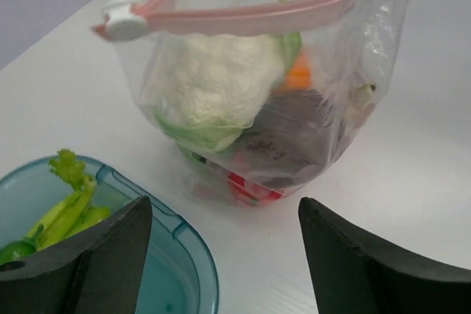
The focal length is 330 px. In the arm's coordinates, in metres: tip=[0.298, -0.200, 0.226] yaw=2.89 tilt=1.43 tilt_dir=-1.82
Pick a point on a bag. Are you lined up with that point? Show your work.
Bag: at (268, 72)
Spot straight below the gripper: (241, 298)
Gap right in the picture ≈ 0.025 m
Gap up in the picture ≈ 0.117 m
Picture right, in the arm's axes = (cos(yaw), sin(yaw)) = (cos(2.89), sin(2.89)) = (-0.969, 0.249)
Picture up, in the arm's axes = (-sin(yaw), cos(yaw)) = (-0.249, -0.969)
Move = gap right × picture right + gap up × picture up = 0.025 × (-0.969, 0.249) + 0.117 × (-0.249, -0.969) = (-0.053, -0.107) m
Goal = tip + move = (0.298, -0.200) + (-0.053, -0.107) = (0.245, -0.307) m
Length of the move = √((-0.053)² + (-0.107)²) = 0.119 m
Lined up (within 0.02 m)? 0.119 ≥ 0.02, so no
